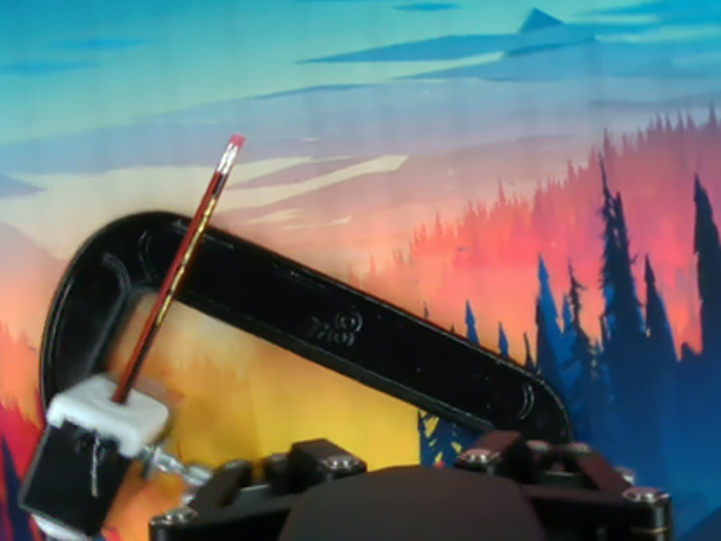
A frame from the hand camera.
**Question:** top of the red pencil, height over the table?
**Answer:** 60 millimetres

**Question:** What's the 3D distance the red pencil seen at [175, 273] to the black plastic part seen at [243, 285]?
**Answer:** 53 millimetres

